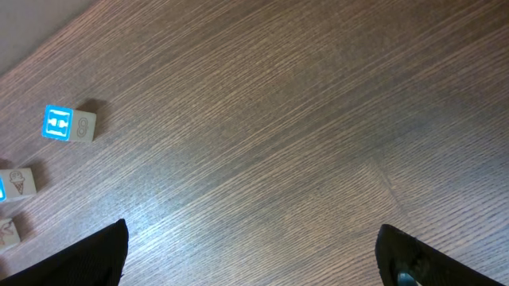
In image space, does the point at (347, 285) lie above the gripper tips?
nope

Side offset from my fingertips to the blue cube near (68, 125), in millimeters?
172 mm left

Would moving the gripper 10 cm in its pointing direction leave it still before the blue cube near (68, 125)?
yep

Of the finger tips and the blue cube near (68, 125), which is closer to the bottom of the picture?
the finger tips

